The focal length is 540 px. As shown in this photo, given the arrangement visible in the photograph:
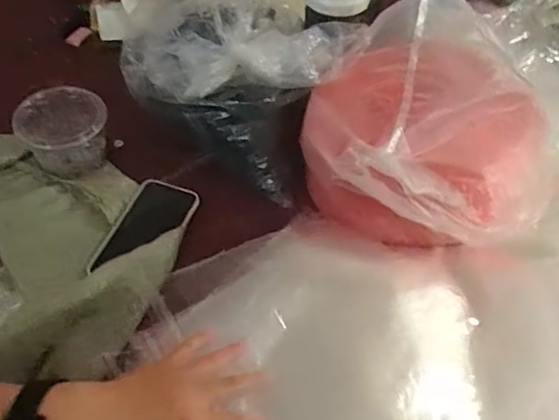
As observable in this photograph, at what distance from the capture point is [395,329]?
1.767 ft

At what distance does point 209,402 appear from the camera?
0.462 metres

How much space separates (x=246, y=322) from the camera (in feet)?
1.745

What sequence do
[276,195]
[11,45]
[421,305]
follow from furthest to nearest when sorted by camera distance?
[11,45]
[276,195]
[421,305]

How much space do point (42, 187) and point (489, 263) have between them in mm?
567

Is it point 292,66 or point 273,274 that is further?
point 292,66

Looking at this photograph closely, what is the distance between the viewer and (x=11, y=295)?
741mm

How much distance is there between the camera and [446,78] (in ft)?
2.030

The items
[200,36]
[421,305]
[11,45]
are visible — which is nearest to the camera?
[421,305]

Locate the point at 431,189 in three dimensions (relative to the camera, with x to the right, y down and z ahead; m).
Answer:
(0.154, -0.021, 0.542)

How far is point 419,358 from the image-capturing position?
52.1cm

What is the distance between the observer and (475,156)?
1.908 feet

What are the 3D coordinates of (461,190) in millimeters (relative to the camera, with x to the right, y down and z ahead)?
(181, -20, 535)

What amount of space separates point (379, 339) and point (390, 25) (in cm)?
38.7

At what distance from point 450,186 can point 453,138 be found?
0.070 meters

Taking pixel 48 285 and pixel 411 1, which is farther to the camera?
pixel 411 1

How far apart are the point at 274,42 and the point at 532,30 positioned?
1.392 ft

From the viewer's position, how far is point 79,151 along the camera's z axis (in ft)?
2.257

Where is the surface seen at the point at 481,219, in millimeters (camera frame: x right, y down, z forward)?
(202, 10, 535)

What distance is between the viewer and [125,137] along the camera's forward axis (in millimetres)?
753

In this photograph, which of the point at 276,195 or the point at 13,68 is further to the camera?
the point at 13,68

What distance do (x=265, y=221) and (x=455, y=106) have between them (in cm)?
27.7

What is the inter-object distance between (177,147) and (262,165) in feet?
0.397
